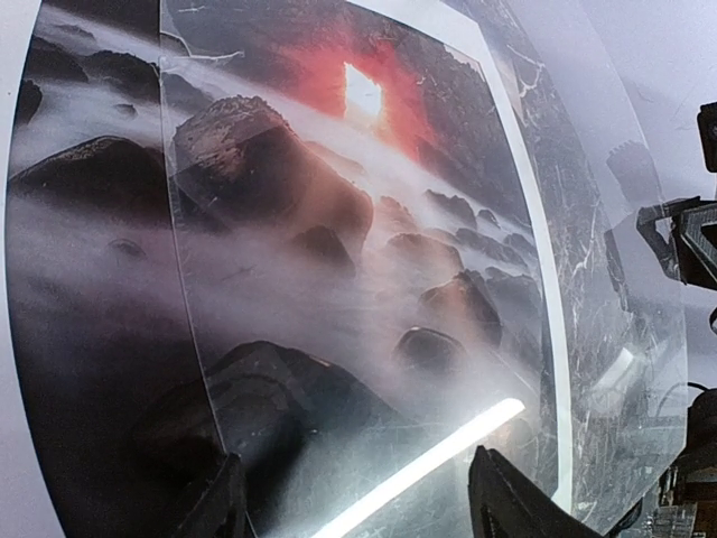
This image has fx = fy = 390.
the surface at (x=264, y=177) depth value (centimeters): 11.8
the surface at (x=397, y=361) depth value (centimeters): 14.0
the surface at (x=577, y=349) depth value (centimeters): 25.1
